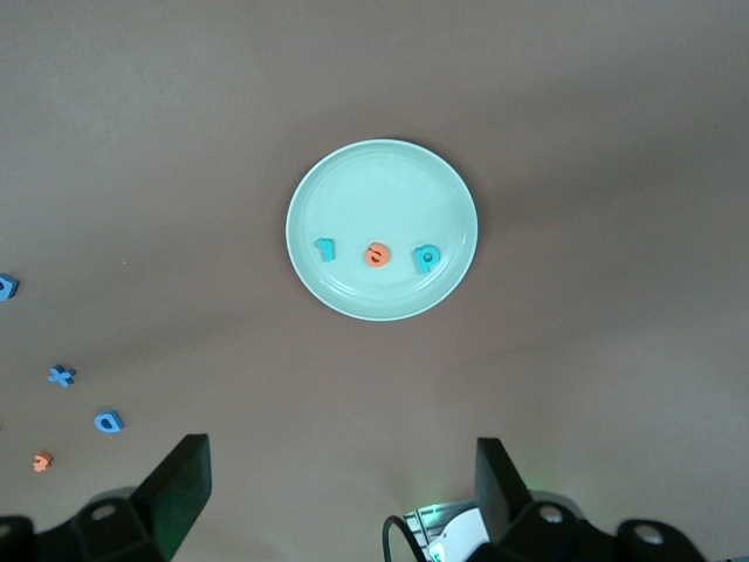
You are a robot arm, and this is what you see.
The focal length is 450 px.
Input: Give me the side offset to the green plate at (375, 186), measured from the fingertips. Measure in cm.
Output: right 1.1
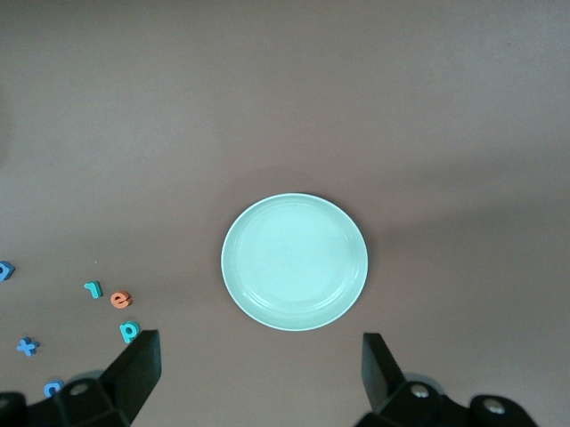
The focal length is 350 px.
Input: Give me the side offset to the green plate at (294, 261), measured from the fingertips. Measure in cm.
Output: right 2.4
